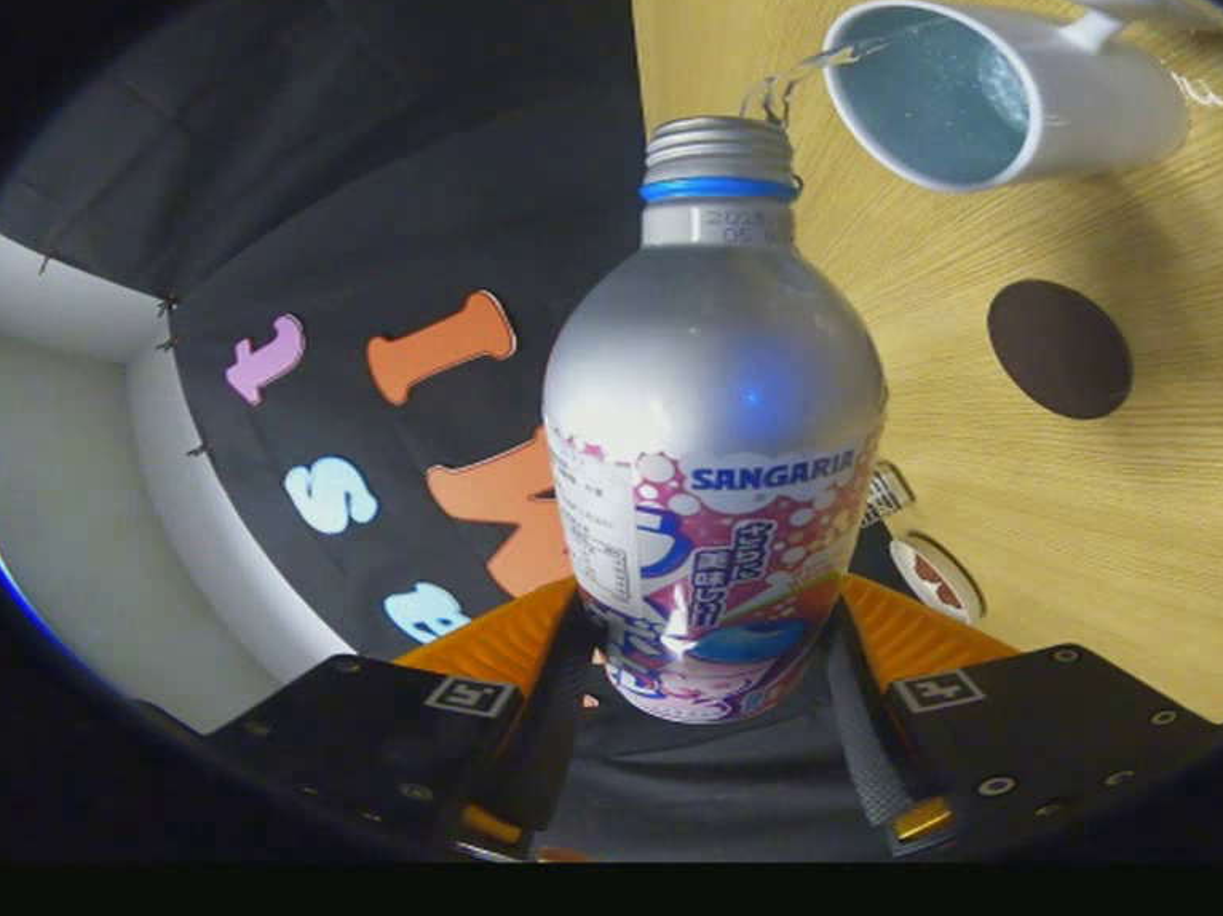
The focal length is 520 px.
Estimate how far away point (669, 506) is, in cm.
8.0
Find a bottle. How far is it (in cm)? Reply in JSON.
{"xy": [714, 396], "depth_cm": 7.4}
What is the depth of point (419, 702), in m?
0.065
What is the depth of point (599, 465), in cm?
8.2
